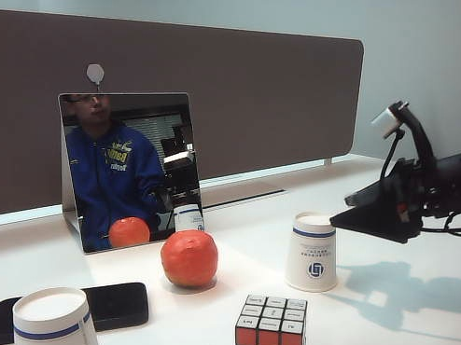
Would the orange ball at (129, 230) have a bigger row number than the black phone in an image array where row 0 is the top?

No

If you pull the orange ball toward the centre of the photo, on which side of it are you, left or right?

Right

Where, left or right, would the black phone be in a left-right mirrored copy of the picture?

Right

To back away from the orange ball, should the gripper move toward the right or left side of the image?

Right

Suppose the gripper picks items starting from the bottom of the frame and working up. Which of the orange ball or the black phone does it pick first?

The black phone

Pulling the black phone to centre it in the picture: is the leading edge its right or left side?

Right

